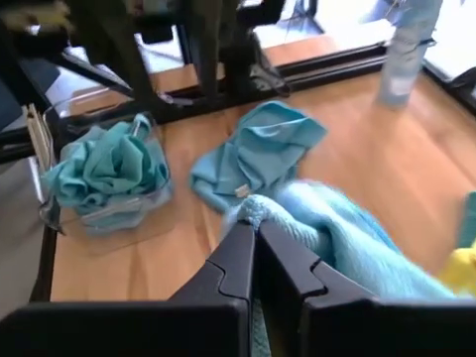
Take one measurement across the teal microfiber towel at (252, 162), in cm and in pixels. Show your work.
Actual size ≈ 22.2 cm
Edges: (209, 205), (302, 113)
Size in the image = √((302 - 209)² + (205 - 113)²) = 131 px
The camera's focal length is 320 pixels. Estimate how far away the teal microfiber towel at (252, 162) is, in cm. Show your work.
Distance = focal length · actual size / size in the image = 320 · 22.2 / 131 = 54.2 cm
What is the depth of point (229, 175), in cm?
51.6
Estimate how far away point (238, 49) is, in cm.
55.2
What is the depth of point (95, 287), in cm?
43.8
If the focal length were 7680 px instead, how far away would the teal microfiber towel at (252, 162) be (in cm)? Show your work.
Distance = focal length · actual size / size in the image = 7680 · 22.2 / 131 = 1301.5 cm
